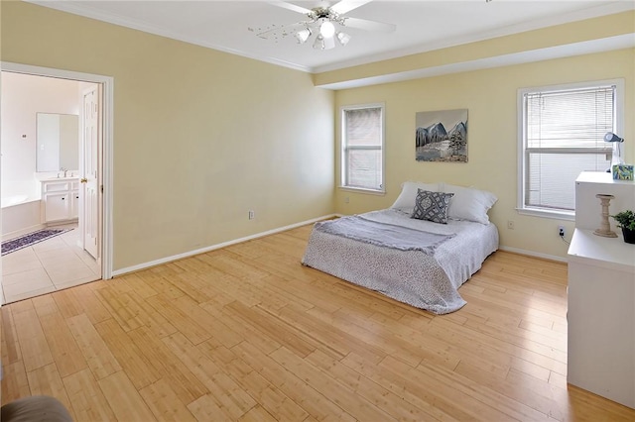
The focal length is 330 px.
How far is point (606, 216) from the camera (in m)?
2.21
